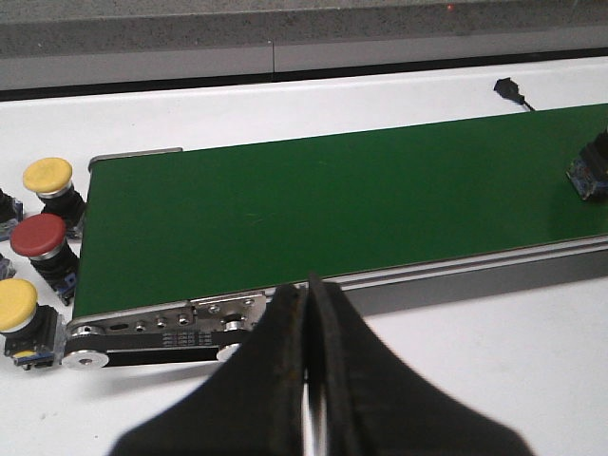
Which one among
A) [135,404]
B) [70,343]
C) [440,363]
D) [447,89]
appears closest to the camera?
[70,343]

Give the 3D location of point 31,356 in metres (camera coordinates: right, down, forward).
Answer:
(-0.193, 0.106, 0.332)

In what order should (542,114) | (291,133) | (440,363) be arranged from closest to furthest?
(440,363) → (542,114) → (291,133)

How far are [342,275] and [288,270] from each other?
0.130ft

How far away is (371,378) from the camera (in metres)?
0.071

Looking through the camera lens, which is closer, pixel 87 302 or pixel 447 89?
pixel 87 302

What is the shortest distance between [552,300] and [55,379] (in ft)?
1.345

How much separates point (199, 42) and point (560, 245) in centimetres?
42.4

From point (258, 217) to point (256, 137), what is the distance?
0.184m

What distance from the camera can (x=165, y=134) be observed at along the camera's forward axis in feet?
1.734

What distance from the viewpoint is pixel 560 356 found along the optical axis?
0.377m

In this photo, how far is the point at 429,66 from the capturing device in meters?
0.624

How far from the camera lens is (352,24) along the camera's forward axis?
0.546 meters

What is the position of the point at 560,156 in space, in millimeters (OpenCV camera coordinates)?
(231, -46, 423)

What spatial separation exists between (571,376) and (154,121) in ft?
1.575

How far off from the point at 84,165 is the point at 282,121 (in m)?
0.221

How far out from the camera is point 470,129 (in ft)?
1.456

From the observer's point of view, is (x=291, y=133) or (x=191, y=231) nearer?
(x=191, y=231)

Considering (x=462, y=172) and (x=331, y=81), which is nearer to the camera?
(x=462, y=172)

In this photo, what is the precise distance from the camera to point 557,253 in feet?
1.214

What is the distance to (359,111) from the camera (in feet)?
1.850

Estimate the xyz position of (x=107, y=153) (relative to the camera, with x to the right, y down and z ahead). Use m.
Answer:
(-0.213, -0.058, 0.506)

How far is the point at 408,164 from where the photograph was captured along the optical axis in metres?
0.412
